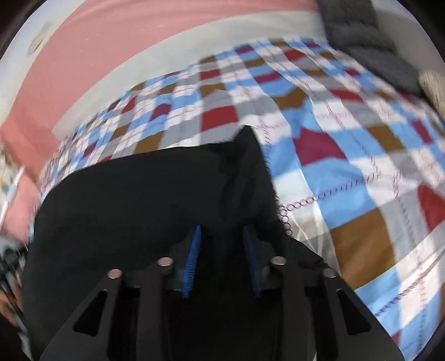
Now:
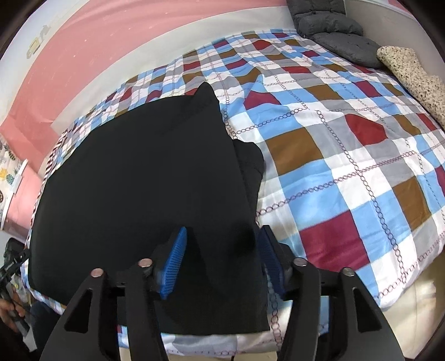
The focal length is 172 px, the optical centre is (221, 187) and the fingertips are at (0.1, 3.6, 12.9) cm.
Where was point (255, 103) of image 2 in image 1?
[313, 156]
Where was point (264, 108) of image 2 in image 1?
[328, 167]
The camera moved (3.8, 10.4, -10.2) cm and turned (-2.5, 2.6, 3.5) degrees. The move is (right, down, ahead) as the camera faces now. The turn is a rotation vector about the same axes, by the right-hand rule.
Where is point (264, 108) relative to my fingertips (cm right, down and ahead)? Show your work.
Same point in image 1: (328, 167)
Lens distortion: too large to triangulate
Depth ≈ 28.2 cm
Right of the camera ≈ 7.9 cm
Down from the camera ≈ -14.3 cm
Offset = (right, down, depth) - fingertips = (7.9, -14.3, 28.2) - (0.1, 3.6, 12.9) = (7.8, -17.9, 15.3) cm
Between the fingers? no
